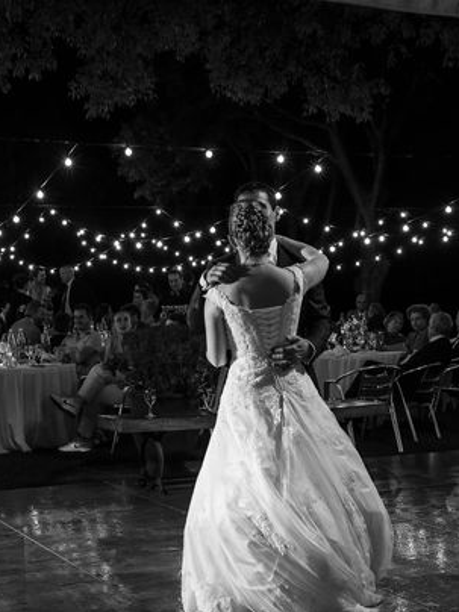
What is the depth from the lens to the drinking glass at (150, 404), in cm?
766.8
